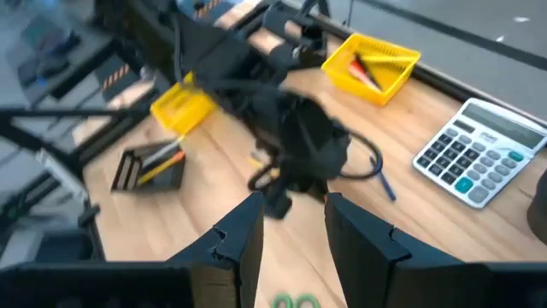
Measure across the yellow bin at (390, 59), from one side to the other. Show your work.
True size ~ 12.3 cm
Edges: (356, 95), (380, 40)
Size in pixels = sqrt((380 - 356)**2 + (95 - 40)**2) = 60 px
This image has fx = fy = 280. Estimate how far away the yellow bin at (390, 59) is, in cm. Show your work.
Distance from the camera = focal length * true size / size in pixels = 280 * 12.3 / 60 = 57.4 cm
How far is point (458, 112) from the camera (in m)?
0.459
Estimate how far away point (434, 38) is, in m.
1.622
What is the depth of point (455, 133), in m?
0.447
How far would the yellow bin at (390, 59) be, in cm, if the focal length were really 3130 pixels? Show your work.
Distance from the camera = focal length * true size / size in pixels = 3130 * 12.3 / 60 = 641.6 cm
